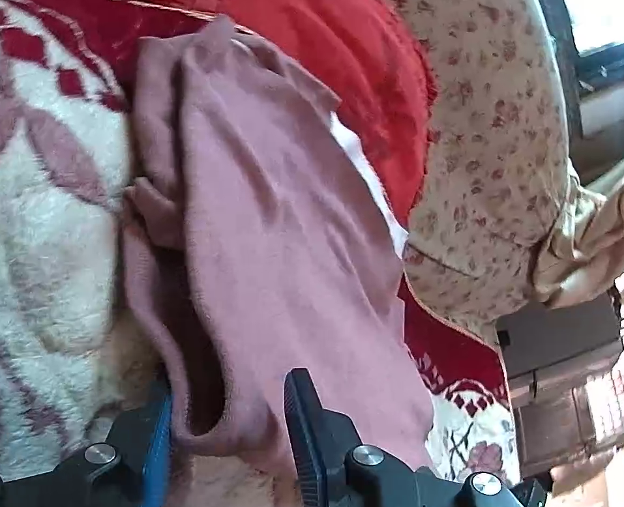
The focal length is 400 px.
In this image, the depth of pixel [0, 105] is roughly 0.110 meters.
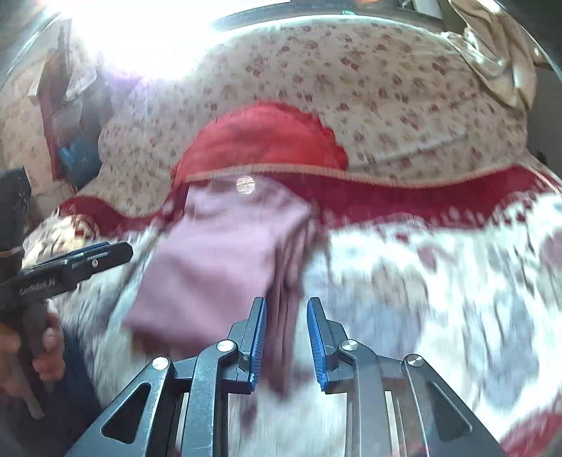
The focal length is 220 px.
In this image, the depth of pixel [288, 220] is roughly 0.269 meters.
